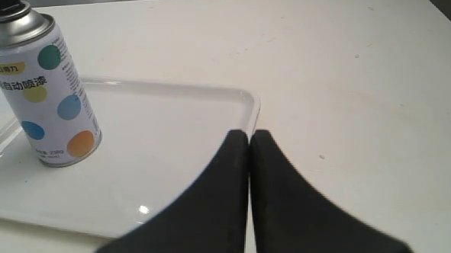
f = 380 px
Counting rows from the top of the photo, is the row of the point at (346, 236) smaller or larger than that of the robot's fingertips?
larger
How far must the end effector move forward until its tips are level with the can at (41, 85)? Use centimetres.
18.9 centimetres
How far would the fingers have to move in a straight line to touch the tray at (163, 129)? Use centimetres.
28.9 centimetres
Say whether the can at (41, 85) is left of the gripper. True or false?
true
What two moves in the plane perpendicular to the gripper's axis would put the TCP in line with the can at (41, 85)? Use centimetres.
left: 16.4 centimetres, down: 4.4 centimetres
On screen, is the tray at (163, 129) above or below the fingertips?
above
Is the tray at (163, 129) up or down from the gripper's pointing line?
down
